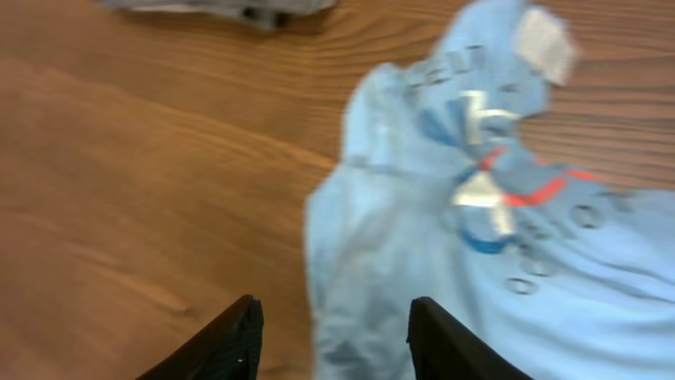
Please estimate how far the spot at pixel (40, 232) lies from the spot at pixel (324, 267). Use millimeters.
About 344 millimeters, straight-line.
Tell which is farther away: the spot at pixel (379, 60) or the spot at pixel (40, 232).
Farther: the spot at pixel (40, 232)
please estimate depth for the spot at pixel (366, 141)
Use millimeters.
Looks like 243 millimeters.
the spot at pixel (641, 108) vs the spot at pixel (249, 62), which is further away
The spot at pixel (249, 62) lies farther out.
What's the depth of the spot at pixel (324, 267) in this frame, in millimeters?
261 millimeters, roughly.
